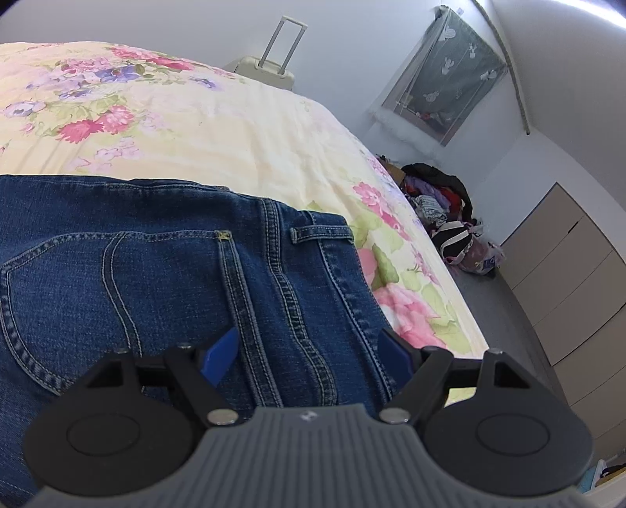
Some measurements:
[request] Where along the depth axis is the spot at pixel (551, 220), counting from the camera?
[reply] 205 cm
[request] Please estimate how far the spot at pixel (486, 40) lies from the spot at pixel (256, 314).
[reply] 281 cm
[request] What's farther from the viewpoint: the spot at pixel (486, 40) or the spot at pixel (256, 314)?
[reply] the spot at pixel (486, 40)
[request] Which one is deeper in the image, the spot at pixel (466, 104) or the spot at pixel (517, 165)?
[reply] the spot at pixel (517, 165)
